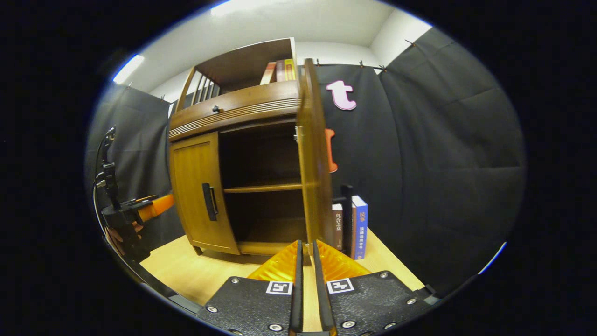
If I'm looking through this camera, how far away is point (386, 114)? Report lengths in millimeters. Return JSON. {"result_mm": 853}
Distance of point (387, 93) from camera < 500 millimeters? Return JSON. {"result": false}
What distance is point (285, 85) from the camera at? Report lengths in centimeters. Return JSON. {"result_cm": 42.5}
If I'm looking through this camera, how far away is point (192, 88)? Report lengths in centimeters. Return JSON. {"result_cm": 100.4}
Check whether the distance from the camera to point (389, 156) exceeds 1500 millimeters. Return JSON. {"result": false}
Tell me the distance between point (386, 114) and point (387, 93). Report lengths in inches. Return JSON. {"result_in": 9.8}
